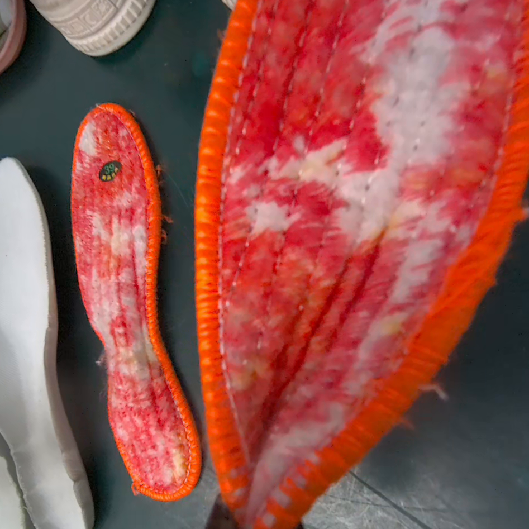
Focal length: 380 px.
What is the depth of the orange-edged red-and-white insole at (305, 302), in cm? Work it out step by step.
Physical size ≈ 6.5 cm
Endpoints: (197, 295), (473, 315)
Size in the image = √((473 − 197)² + (315 − 295)²) = 277 px
Distance = focal length × physical size / size in the image = 380 × 6.5 / 277 = 8.9 cm
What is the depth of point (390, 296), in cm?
8.3
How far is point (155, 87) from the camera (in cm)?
24.2
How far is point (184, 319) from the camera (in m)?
0.229
